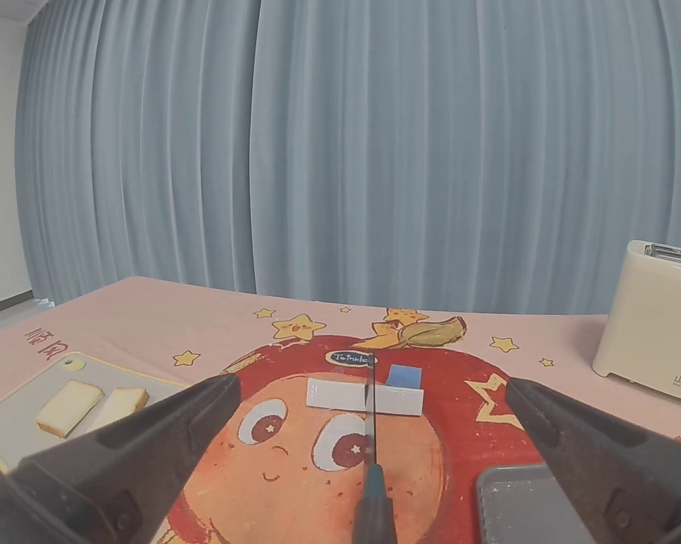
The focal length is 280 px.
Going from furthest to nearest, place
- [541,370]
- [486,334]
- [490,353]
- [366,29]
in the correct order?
[366,29] > [486,334] > [490,353] > [541,370]

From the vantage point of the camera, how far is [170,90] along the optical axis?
0.992 metres

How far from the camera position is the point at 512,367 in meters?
0.310

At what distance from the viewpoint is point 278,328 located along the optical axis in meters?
0.444

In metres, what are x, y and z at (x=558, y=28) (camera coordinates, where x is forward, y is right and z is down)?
(0.533, 0.678, -0.767)

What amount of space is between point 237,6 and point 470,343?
1356 millimetres

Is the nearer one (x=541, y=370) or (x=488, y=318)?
(x=541, y=370)

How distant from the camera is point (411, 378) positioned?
31.6 cm

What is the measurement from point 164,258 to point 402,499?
1475mm

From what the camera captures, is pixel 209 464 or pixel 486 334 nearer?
pixel 209 464

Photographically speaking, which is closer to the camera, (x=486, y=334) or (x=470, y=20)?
(x=486, y=334)

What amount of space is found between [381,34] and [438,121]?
359 mm

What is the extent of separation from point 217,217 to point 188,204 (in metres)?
0.181

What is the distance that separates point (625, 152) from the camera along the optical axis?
1.936ft

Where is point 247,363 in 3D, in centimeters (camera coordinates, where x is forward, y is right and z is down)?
(35.6, -12.0, 11.8)

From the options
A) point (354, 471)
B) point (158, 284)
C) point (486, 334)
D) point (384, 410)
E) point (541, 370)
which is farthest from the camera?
point (158, 284)

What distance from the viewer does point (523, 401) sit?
0.079 meters

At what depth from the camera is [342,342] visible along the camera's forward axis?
0.402m

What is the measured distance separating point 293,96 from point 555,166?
0.921 metres

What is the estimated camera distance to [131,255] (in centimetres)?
136.5

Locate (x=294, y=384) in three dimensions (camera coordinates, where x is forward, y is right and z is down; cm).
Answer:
(31.8, -5.4, 12.9)

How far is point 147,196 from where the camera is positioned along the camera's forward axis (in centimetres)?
121.6

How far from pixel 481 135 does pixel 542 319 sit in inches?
24.06
